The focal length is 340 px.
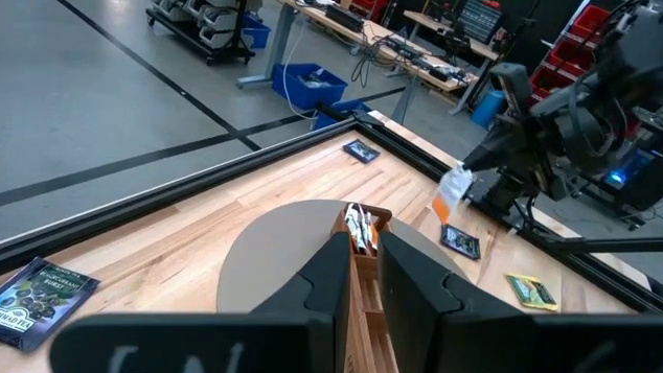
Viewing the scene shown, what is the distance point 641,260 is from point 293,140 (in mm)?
3440

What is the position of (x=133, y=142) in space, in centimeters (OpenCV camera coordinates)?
(-106.0, -23.5, 181.1)

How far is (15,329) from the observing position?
27.8cm

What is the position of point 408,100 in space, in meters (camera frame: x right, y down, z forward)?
(0.545, -0.607, 2.395)

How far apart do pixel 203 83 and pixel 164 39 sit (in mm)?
817

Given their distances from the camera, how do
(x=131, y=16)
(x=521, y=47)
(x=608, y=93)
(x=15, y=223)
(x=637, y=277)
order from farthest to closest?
(x=521, y=47), (x=131, y=16), (x=15, y=223), (x=637, y=277), (x=608, y=93)

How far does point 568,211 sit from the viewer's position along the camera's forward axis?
299.2cm

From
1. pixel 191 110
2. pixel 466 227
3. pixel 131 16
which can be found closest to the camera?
pixel 466 227

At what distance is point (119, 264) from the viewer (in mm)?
357

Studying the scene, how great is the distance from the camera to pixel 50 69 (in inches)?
81.69

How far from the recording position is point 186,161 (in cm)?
183.4

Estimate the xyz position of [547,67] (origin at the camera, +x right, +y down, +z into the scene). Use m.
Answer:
(2.273, -1.254, 3.519)

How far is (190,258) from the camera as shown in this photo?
15.48 inches

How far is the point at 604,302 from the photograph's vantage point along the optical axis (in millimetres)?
610

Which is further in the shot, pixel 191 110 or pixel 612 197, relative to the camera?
pixel 612 197

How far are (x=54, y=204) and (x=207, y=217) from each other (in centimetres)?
132.3

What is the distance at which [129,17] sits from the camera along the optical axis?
3.094m

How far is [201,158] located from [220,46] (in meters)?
1.417

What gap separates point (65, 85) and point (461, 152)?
308.4 cm

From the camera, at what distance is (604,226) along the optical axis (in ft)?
9.832

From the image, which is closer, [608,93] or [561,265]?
[608,93]

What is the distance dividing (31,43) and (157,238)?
2.715 metres

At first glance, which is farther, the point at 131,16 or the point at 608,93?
the point at 131,16
